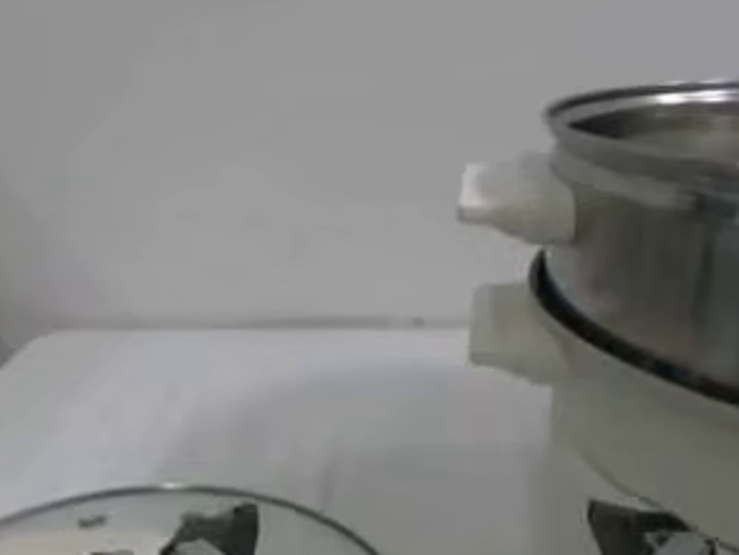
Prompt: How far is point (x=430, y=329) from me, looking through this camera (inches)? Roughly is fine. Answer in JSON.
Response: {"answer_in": 28}

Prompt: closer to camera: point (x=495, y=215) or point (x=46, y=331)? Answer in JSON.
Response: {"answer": "point (x=495, y=215)"}

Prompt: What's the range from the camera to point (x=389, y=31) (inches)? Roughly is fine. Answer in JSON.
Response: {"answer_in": 26}

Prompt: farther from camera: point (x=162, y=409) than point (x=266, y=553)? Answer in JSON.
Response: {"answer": true}

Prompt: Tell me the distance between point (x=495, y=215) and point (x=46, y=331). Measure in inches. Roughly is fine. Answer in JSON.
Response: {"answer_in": 22}

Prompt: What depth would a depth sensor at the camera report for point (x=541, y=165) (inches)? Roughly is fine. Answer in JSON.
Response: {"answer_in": 13}

